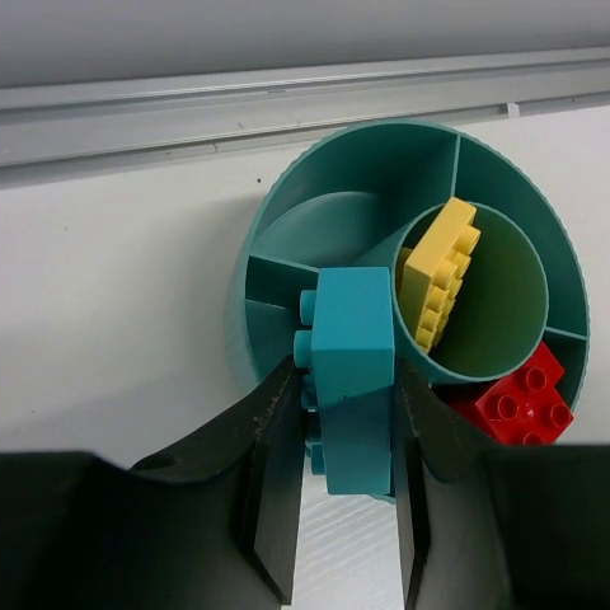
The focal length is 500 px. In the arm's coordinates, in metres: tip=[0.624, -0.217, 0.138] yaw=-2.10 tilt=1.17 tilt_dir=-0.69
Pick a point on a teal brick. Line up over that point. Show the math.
Teal brick: at (351, 333)
Where the gripper would land: (349, 367)
Gap right in the picture ~ -0.009 m
Gap up in the picture ~ 0.004 m
Picture right, in the arm's axes = (cos(yaw), sin(yaw)) = (cos(-2.10), sin(-2.10)) = (-0.505, -0.863)
Picture up, in the arm's axes = (-sin(yaw), cos(yaw)) = (0.863, -0.505)
Move = gap right * picture right + gap up * picture up = -0.009 * (-0.505, -0.863) + 0.004 * (0.863, -0.505) = (0.008, 0.006) m
New position = tip + move = (0.624, -0.217) + (0.008, 0.006) = (0.632, -0.211) m
Distance to move = sqrt(0.008**2 + 0.006**2) = 0.010 m
Lined up to begin with (within 0.02 m)? 0.010 < 0.02, so yes
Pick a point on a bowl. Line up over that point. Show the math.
Bowl: at (367, 159)
Where the gripper would land: (349, 367)
Gap right in the picture ~ 0.022 m
Gap up in the picture ~ 0.100 m
Picture right, in the arm's axes = (cos(yaw), sin(yaw)) = (cos(-2.10), sin(-2.10)) = (-0.505, -0.863)
Picture up, in the arm's axes = (-sin(yaw), cos(yaw)) = (0.863, -0.505)
Move = gap right * picture right + gap up * picture up = 0.022 * (-0.505, -0.863) + 0.100 * (0.863, -0.505) = (0.075, -0.069) m
New position = tip + move = (0.624, -0.217) + (0.075, -0.069) = (0.699, -0.286) m
Distance to move = sqrt(0.075**2 + (-0.069)**2) = 0.102 m
Lined up to begin with (within 0.02 m)? 0.102 >= 0.02, so no
